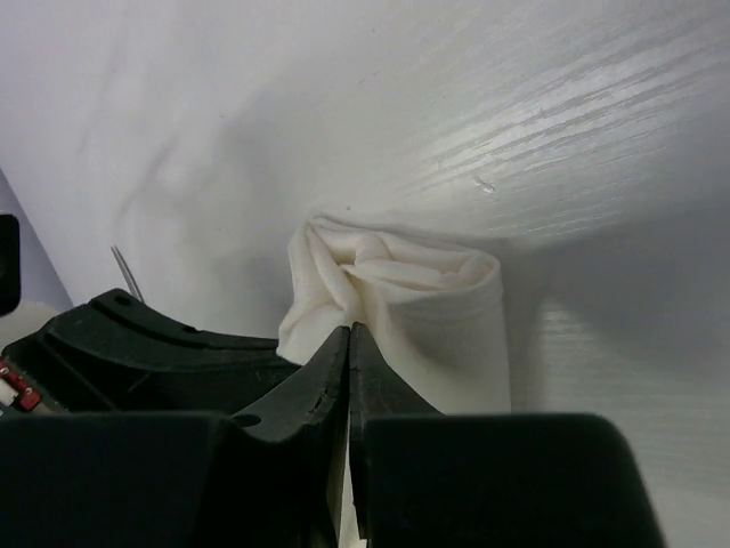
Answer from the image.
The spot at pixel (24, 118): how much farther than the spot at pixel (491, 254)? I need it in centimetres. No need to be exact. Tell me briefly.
The gap is 29cm.

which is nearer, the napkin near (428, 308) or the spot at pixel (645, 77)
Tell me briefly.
The nearer one is the spot at pixel (645, 77).

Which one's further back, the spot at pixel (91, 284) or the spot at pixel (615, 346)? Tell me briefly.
The spot at pixel (91, 284) is the more distant one.

